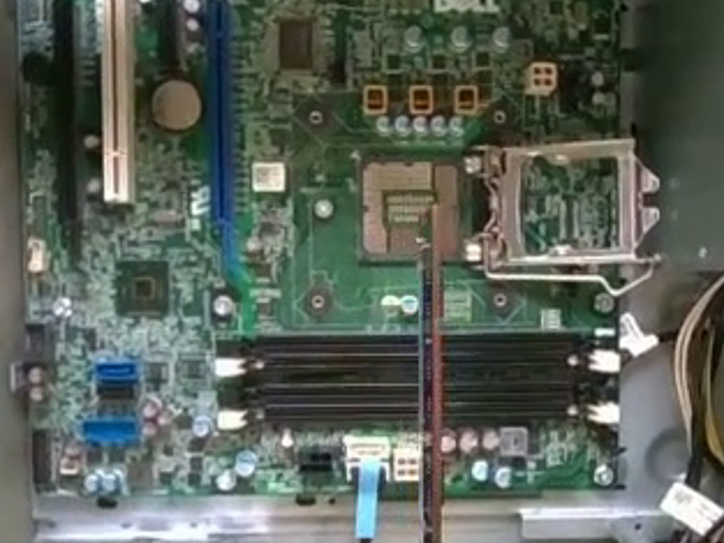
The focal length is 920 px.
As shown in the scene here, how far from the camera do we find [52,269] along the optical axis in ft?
1.24

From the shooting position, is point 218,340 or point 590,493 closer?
point 218,340

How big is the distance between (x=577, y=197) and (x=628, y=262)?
0.135 feet

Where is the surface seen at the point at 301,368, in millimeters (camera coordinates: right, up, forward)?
(-25, -40, 374)

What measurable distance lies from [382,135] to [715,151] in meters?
0.13

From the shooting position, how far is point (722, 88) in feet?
0.97

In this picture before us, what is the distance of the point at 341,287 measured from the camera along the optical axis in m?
0.38

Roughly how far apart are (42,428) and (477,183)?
207mm

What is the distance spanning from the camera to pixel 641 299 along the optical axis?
0.39 meters

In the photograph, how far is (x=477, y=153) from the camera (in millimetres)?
378

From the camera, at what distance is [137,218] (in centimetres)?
37.9

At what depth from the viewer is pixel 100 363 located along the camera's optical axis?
1.213 feet

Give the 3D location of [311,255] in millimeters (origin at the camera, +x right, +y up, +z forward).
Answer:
(-21, 6, 379)

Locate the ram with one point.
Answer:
(429, 433)

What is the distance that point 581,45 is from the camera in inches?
14.96

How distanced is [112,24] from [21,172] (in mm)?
71
